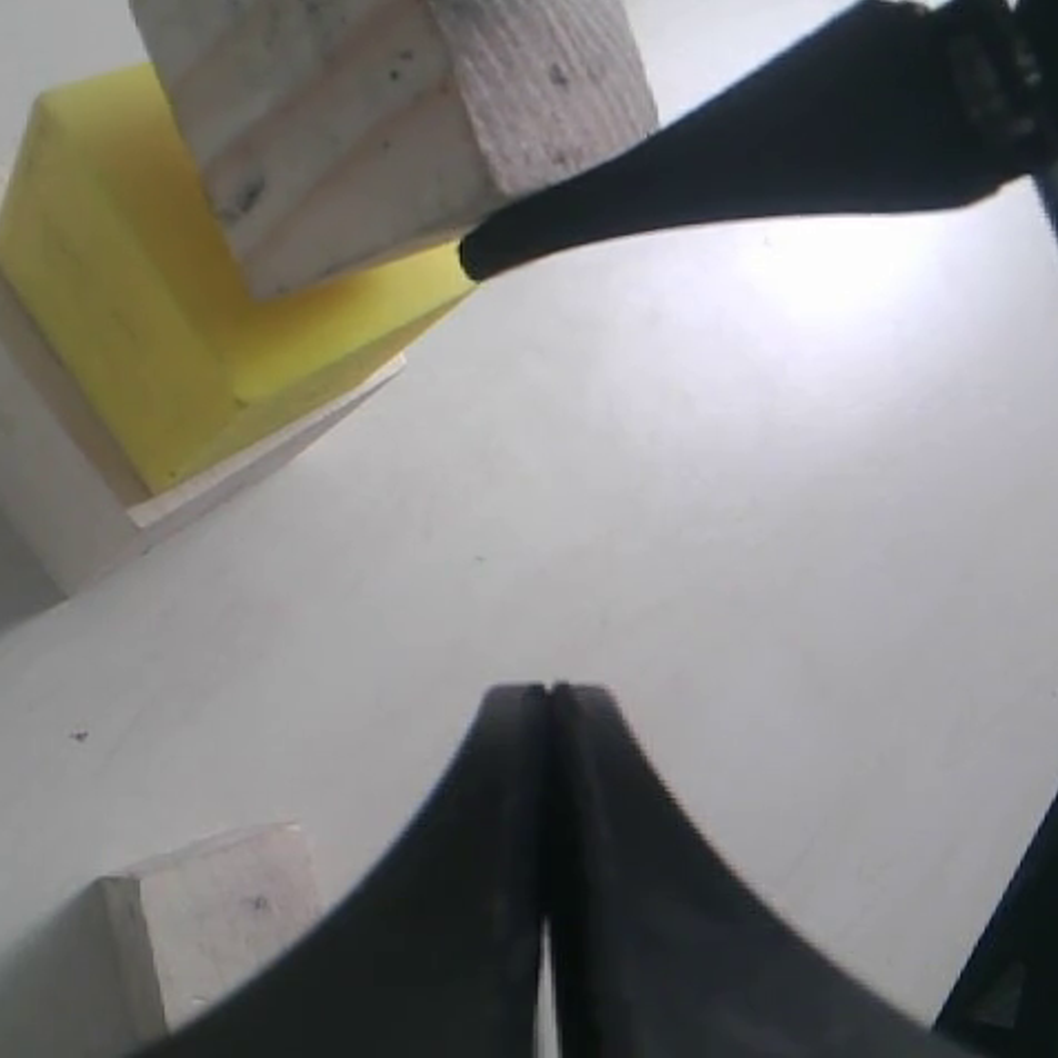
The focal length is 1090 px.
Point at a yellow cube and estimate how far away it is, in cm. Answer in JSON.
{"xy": [110, 245], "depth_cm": 18.5}
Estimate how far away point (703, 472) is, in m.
0.426
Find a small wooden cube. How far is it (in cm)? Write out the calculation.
Pixel: (203, 914)
Endpoints: (121, 959), (317, 894)
Size in the image = sqrt((317 - 121)**2 + (959 - 894)**2) = 206 px
Actual size ~ 4.8 cm
Depth = focal length * actual size / size in the image = 1090 * 4.8 / 206 = 25.4 cm
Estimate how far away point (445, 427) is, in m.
0.368
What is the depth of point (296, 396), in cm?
20.8
